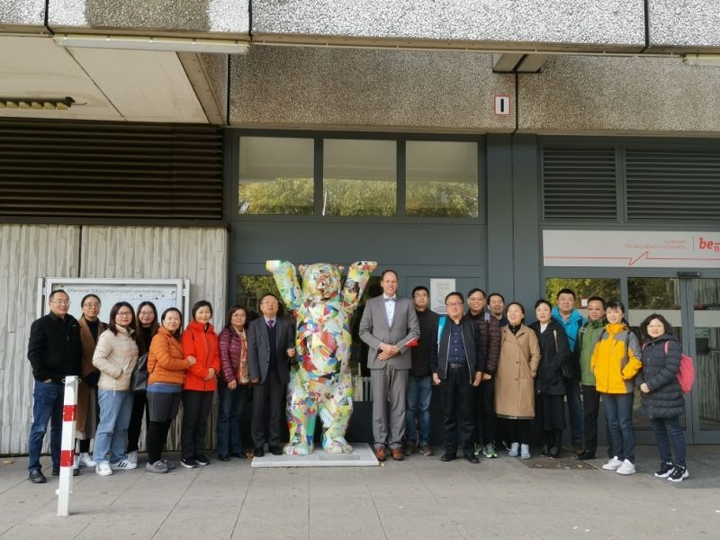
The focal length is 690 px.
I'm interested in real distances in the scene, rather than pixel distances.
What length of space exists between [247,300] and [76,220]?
2.14 m

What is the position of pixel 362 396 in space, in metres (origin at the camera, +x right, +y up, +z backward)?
(0.03, -1.53, -8.32)

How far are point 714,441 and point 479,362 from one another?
3604mm

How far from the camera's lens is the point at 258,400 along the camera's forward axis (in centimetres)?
731

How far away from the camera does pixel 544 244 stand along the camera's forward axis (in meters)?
8.72

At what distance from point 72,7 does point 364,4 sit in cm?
239

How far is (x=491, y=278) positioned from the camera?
856 centimetres

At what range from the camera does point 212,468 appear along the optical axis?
693 centimetres

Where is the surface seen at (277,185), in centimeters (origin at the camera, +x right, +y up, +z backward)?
(-103, 105, -854)

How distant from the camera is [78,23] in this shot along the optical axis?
5.54 meters

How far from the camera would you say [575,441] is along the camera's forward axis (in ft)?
26.1

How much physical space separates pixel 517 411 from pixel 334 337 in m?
2.12

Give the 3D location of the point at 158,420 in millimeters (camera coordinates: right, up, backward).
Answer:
(-1957, -1466, -6672)

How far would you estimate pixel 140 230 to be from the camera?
8023 mm

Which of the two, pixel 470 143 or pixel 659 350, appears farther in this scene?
pixel 470 143

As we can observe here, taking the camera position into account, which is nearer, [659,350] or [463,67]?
[659,350]

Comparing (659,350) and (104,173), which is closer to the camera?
(659,350)

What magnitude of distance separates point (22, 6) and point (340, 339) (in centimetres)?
419

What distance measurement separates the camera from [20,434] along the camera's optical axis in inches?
300

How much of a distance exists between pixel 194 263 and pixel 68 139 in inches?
83.2

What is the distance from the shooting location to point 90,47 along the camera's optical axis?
572 centimetres
